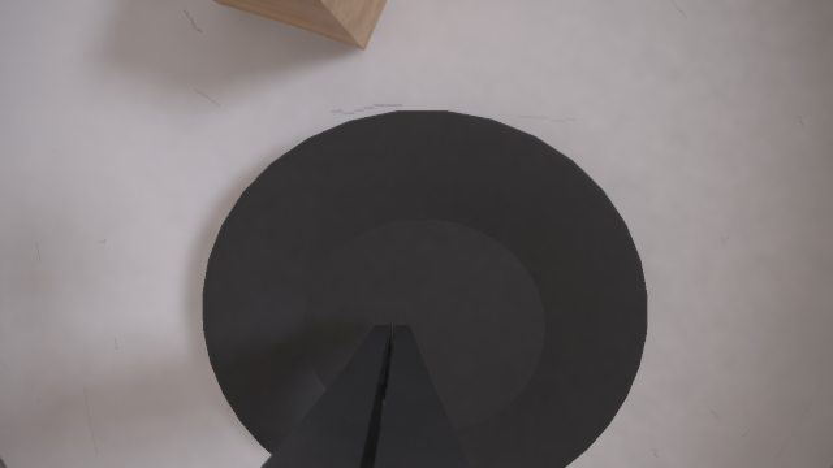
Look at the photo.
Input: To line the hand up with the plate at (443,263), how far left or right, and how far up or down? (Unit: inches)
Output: Adjust 0.6 in right and 0.6 in up.
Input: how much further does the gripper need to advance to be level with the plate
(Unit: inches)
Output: Roughly 0.6 in ahead of the tips.
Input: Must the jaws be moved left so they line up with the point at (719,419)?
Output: no
